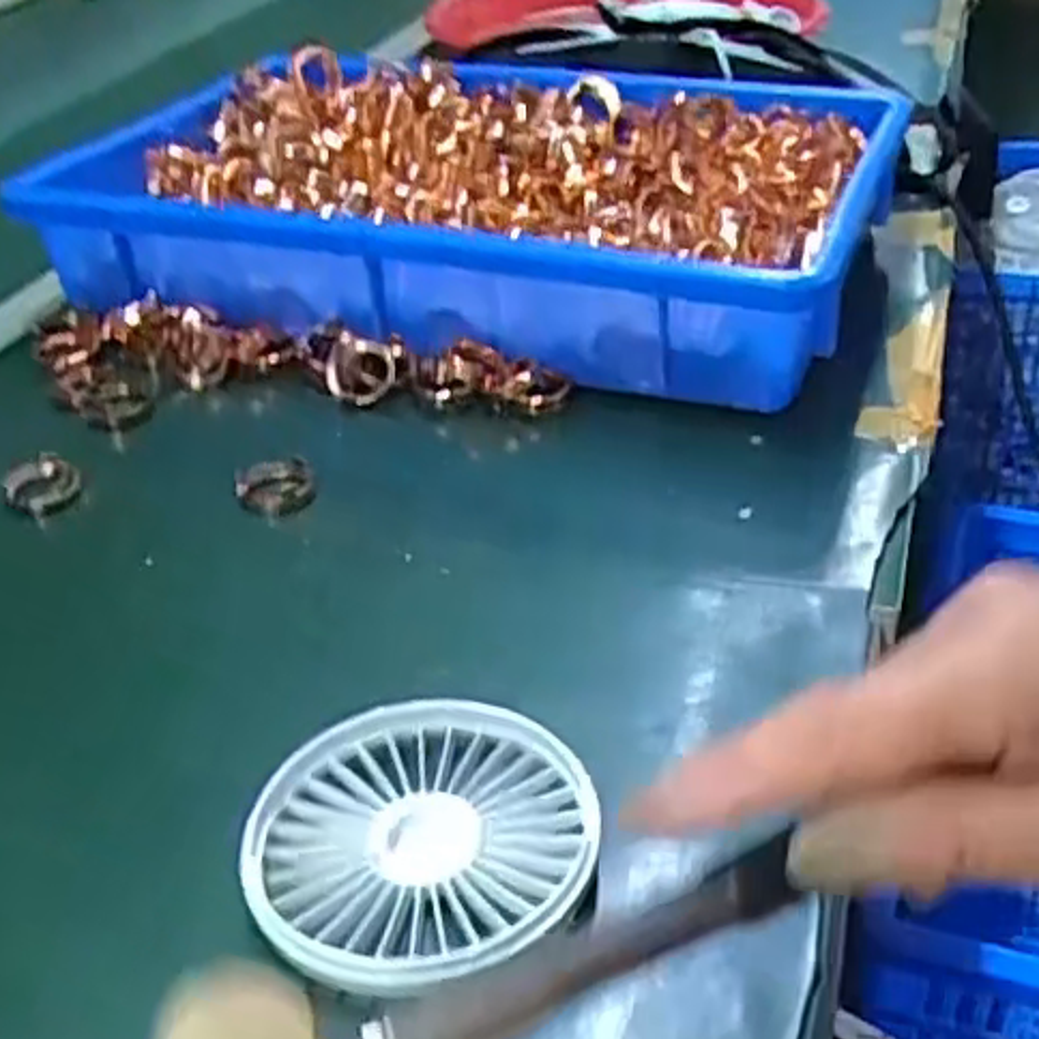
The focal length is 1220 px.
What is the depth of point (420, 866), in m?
0.304
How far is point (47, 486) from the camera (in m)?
0.440
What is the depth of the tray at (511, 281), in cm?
56.1
